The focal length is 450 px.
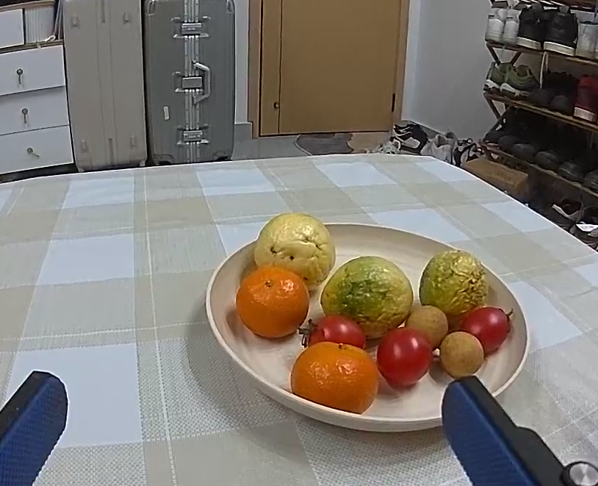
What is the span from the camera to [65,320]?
0.262 meters

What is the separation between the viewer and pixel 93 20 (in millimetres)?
1363

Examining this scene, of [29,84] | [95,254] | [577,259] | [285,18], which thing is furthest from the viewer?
[285,18]

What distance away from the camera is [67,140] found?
1539 mm

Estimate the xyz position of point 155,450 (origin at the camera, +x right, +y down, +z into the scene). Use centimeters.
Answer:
(-6.5, 9.6, 18.6)

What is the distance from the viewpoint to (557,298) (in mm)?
324

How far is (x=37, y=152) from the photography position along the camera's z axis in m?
1.508

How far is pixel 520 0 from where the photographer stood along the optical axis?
4.639ft

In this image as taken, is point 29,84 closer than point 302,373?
No

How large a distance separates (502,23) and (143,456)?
1.809 meters

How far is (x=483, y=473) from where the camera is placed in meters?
0.086

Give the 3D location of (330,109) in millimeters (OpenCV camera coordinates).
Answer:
(183, -746, 2456)

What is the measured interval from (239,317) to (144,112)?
1.550m

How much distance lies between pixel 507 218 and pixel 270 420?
36.9 centimetres

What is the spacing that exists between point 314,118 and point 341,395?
2377mm

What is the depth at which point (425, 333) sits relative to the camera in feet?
0.793

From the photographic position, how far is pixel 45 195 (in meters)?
0.442

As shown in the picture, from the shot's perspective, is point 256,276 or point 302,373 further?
point 256,276

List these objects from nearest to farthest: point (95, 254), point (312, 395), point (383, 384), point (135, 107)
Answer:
point (312, 395)
point (383, 384)
point (95, 254)
point (135, 107)

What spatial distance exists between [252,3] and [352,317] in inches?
85.18

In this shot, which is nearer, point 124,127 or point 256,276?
point 256,276

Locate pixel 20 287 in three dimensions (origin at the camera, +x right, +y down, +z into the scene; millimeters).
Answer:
(-204, 33, 286)

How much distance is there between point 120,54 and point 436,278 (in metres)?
1.577
